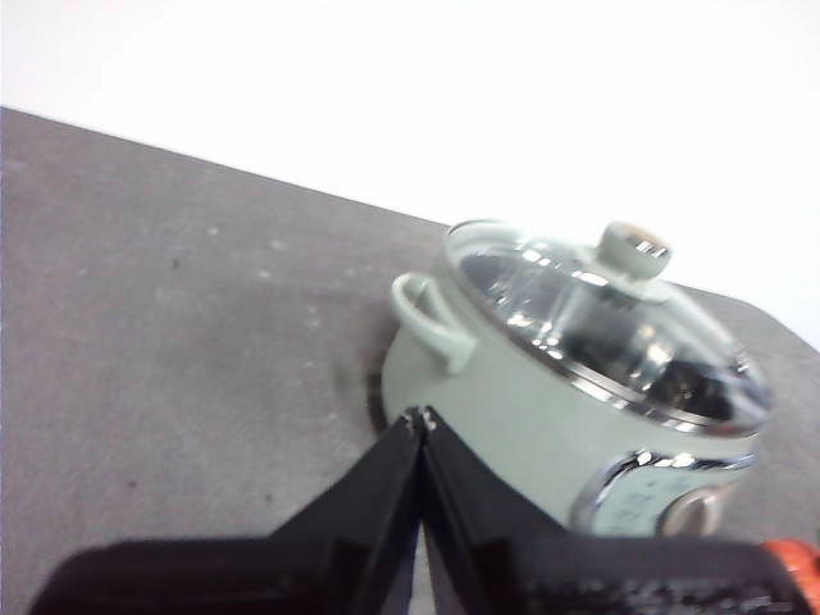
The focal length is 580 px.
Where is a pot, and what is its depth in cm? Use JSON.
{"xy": [602, 393], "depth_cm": 29.9}
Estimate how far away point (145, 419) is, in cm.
35.6
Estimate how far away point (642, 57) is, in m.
0.815
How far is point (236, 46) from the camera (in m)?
0.679
